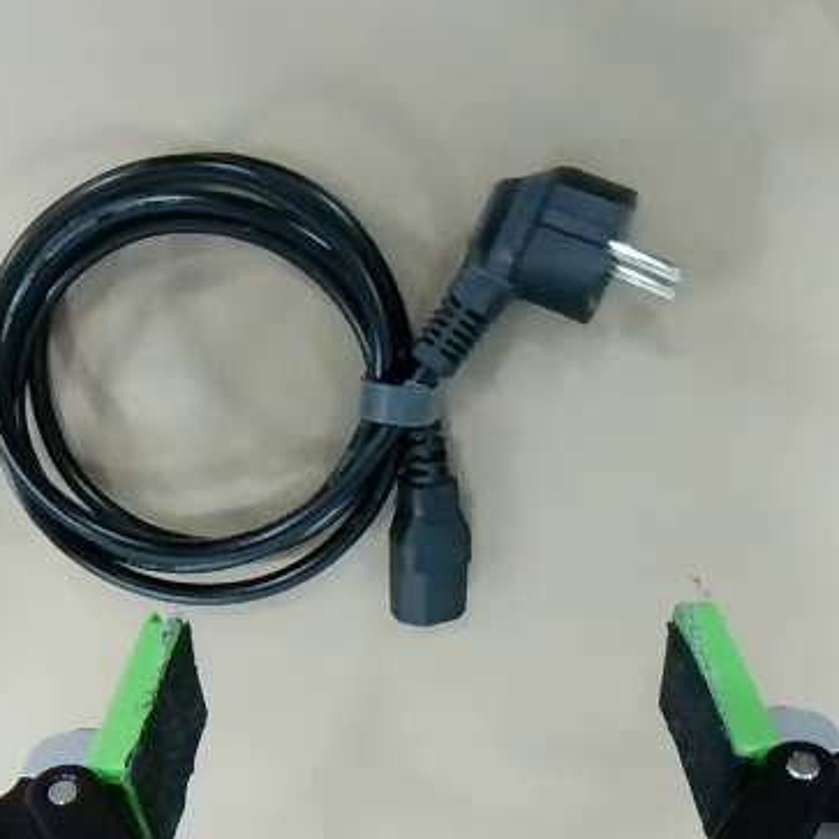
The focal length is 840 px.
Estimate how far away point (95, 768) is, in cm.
9.9
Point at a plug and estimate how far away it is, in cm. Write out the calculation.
Position in the image: (551, 246)
Opposite edges: (502, 184), (545, 308)
Size in pixels = sqrt((545 - 502)**2 + (308 - 184)**2) = 131 px
Real size ~ 3.3 cm
Depth = focal length * real size / size in pixels = 840 * 3.3 / 131 = 21.2 cm
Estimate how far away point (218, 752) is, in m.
0.270
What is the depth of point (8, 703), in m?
0.263
